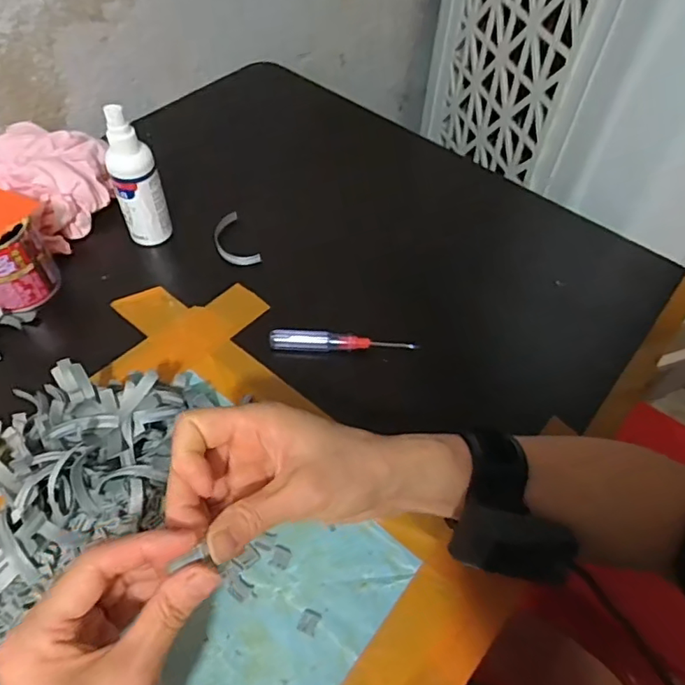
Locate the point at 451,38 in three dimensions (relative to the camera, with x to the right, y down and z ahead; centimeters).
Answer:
(17.0, -47.4, 86.3)

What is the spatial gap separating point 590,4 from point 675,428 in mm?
513

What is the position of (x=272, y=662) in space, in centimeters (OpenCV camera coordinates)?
(-4.1, 18.9, 32.7)

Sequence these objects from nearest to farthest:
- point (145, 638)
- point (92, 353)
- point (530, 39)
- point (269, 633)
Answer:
1. point (145, 638)
2. point (269, 633)
3. point (92, 353)
4. point (530, 39)

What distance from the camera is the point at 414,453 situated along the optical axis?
32.7 centimetres

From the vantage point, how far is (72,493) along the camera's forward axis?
0.363 metres

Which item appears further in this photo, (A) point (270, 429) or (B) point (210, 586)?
(A) point (270, 429)

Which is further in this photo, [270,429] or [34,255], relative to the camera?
[34,255]

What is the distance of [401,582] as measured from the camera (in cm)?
35.4

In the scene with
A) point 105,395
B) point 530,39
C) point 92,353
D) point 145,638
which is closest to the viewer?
point 145,638

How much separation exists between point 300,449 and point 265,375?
0.504 feet

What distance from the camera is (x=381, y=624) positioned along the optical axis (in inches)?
13.32

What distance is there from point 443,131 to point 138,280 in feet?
2.083

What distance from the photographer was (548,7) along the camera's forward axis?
2.122ft

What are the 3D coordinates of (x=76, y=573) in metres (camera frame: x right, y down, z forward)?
(-0.115, 0.100, 0.240)

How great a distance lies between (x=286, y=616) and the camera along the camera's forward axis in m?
0.340

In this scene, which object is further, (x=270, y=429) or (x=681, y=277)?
(x=681, y=277)

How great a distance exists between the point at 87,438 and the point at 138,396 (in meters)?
0.042

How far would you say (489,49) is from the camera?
2.538 ft

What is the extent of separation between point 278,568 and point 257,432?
0.115 metres

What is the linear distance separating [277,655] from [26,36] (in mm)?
564

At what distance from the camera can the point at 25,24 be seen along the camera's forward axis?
507 millimetres

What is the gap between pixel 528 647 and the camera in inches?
35.27
